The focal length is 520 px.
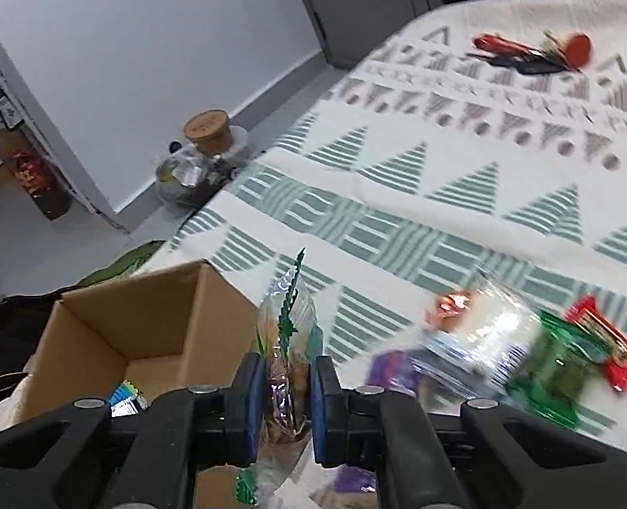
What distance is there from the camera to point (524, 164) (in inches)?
17.08

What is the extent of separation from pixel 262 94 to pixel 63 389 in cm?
140.6

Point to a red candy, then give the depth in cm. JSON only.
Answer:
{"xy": [616, 342], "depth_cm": 27.2}

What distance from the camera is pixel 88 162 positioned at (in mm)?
1335

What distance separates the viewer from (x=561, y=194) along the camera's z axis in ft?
1.296

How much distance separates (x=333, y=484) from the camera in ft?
0.992

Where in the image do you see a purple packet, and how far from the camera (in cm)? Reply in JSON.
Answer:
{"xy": [391, 370], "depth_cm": 32.2}

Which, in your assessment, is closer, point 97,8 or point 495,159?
point 495,159

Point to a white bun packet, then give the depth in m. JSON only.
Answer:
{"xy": [483, 332], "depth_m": 0.308}

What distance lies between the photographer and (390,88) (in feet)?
1.957

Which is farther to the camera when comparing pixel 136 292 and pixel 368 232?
pixel 368 232

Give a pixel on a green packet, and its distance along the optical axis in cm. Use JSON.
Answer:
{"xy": [553, 367], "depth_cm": 27.3}

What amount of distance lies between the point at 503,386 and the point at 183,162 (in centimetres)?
121.1

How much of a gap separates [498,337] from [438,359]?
0.039m

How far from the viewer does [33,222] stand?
5.775 feet

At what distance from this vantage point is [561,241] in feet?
1.179

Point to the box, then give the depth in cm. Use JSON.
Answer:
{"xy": [148, 325], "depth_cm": 39.7}

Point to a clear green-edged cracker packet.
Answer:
(286, 339)

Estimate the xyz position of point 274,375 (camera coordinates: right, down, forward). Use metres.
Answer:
(-0.010, 0.030, 0.127)

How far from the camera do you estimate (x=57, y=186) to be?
5.447 ft

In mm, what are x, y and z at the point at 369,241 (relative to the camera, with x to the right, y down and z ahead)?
(48, -11, 447)

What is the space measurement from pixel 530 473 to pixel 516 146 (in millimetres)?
438

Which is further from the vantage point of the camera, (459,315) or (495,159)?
(495,159)
